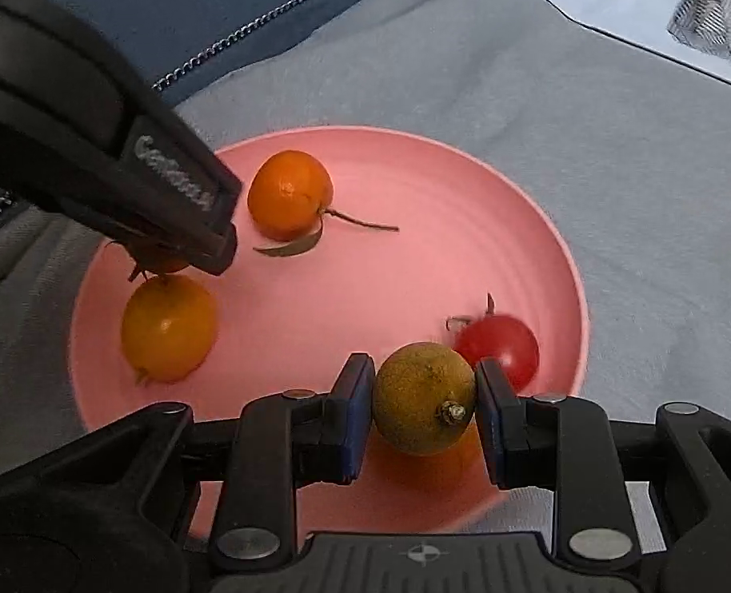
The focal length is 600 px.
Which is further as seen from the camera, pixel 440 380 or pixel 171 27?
pixel 171 27

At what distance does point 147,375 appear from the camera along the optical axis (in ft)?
0.70

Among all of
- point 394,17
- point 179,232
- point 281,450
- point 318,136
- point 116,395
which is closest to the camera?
point 281,450

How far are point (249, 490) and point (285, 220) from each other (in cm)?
18.6

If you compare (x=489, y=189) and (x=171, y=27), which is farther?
(x=171, y=27)

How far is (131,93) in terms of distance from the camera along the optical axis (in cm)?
8.6

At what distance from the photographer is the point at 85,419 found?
19.1cm

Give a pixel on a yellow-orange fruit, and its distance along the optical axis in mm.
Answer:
[169,325], 210 mm

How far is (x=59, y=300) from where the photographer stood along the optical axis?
0.756ft

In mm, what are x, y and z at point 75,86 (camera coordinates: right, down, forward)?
(-44, -29, 77)

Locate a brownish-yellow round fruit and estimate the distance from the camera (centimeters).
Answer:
(416, 385), 13.0 centimeters

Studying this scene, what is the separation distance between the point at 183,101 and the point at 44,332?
0.15 m

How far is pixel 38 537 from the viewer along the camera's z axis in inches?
2.27

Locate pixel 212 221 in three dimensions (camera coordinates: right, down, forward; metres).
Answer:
(-0.033, -0.016, 0.126)

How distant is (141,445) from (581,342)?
6.30 inches

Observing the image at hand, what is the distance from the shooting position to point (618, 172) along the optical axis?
0.29 metres

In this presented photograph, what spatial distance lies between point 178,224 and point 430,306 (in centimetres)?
14.0

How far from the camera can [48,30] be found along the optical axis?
0.07m

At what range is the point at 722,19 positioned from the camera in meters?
0.37
